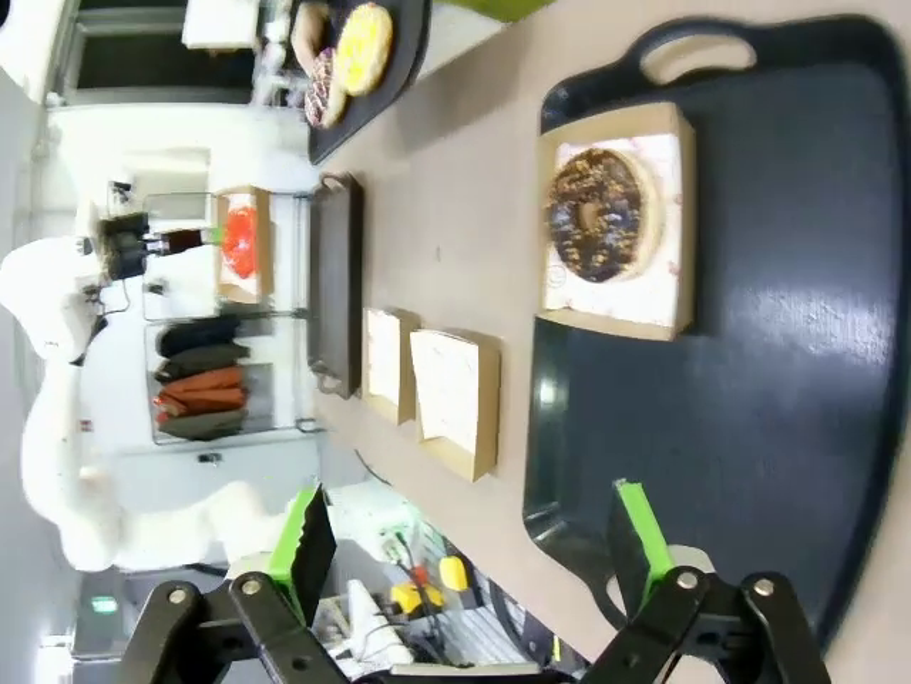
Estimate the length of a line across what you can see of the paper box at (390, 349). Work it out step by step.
True span ≈ 15.6 cm
Endpoints: (388, 417), (392, 309)
Apparent span = √((392 - 388)² + (417 - 309)²) = 108 px
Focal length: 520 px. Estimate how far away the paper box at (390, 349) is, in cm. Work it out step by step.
Distance from the camera = focal length · true span / apparent span = 520 · 15.6 / 108 = 75.1 cm
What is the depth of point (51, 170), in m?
3.211
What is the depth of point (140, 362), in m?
3.770
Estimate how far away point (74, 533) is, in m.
0.614
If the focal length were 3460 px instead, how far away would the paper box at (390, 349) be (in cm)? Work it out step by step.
Distance from the camera = focal length · true span / apparent span = 3460 · 15.6 / 108 = 499.8 cm
